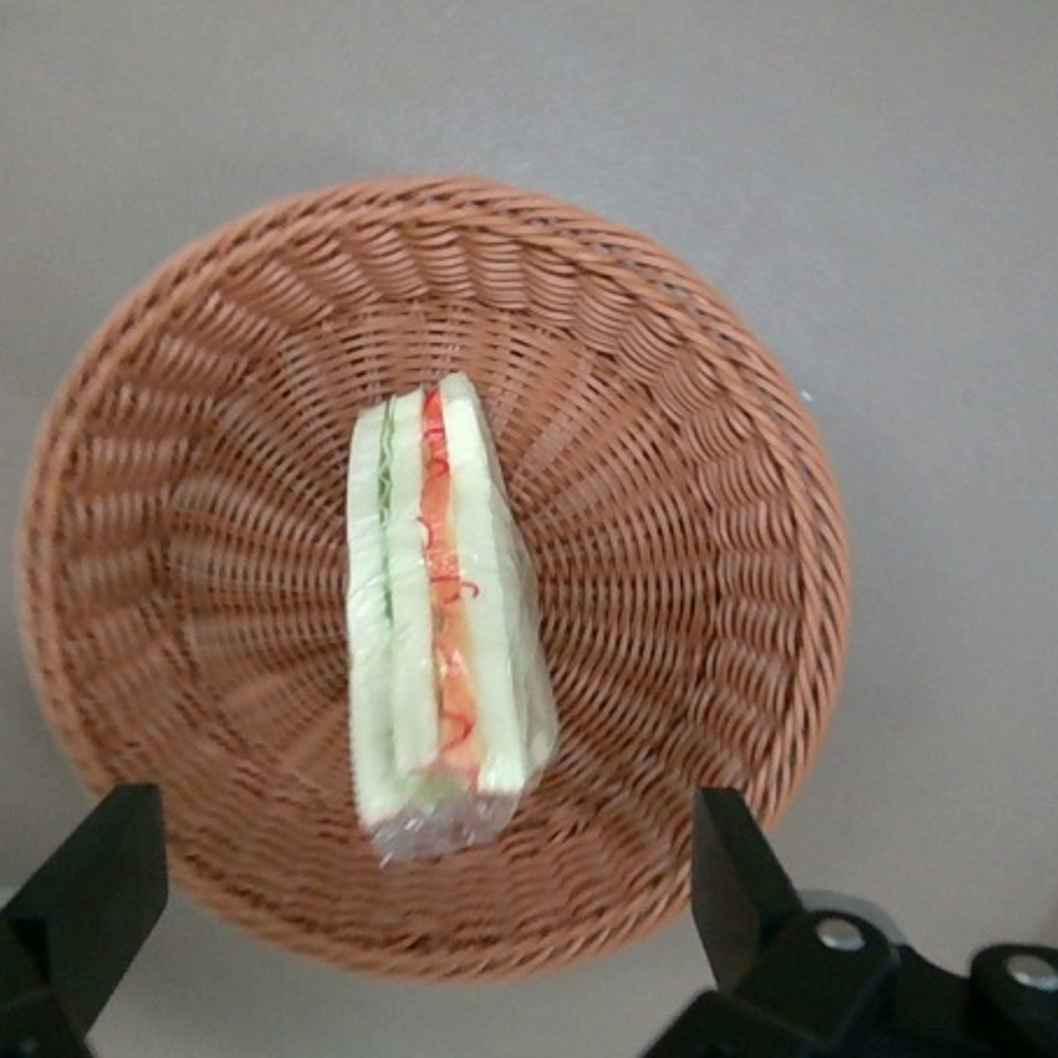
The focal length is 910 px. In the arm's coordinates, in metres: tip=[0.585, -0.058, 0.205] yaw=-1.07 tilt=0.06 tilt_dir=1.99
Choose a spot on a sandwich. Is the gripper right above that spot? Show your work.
Sandwich: pixel (432, 616)
Where the gripper would land: (480, 634)
Offset right in the picture: about -0.015 m
Offset up in the picture: about 0.004 m
Picture right, in the arm's axes = (cos(yaw), sin(yaw)) = (cos(-1.07), sin(-1.07)) = (0.480, -0.877)
Picture up, in the arm's axes = (-sin(yaw), cos(yaw)) = (0.877, 0.480)
Move = offset right * picture right + offset up * picture up = -0.015 * (0.480, -0.877) + 0.004 * (0.877, 0.480) = (-0.004, 0.015) m
New position = tip + move = (0.585, -0.058) + (-0.004, 0.015) = (0.581, -0.043) m
Length of the move = sqrt((-0.004)^2 + 0.015^2) = 0.016 m
Lined up (within 0.02 m)? 0.016 < 0.02, so yes
